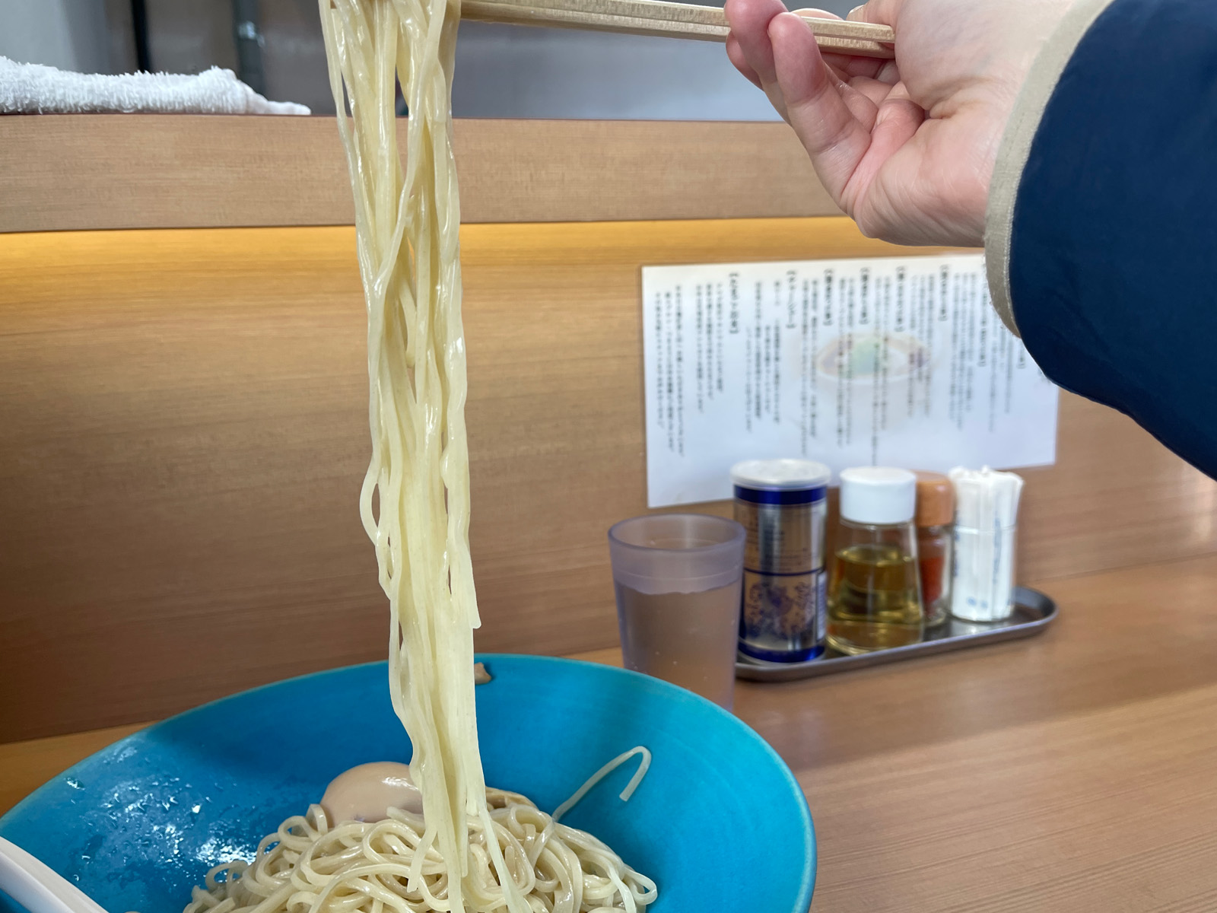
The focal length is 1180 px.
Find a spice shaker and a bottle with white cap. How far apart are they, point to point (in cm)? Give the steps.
Spice shaker: pixel (783, 557), depth ≈ 65.5 cm
Bottle with white cap: pixel (875, 564), depth ≈ 69.1 cm
Difference across the image ≈ 6.0 cm
Depth difference = 69.1 - 65.5 = 3.6 cm
Distance = sqrt(difference across the image^2 + depth difference^2) = sqrt(6.0^2 + 3.6^2) = 7.0 cm
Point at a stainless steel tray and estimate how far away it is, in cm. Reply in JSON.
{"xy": [932, 643], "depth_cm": 68.6}
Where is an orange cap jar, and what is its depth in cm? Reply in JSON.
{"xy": [935, 543], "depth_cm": 71.9}
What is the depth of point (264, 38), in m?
0.583
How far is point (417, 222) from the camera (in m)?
0.462
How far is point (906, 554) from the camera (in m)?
0.692
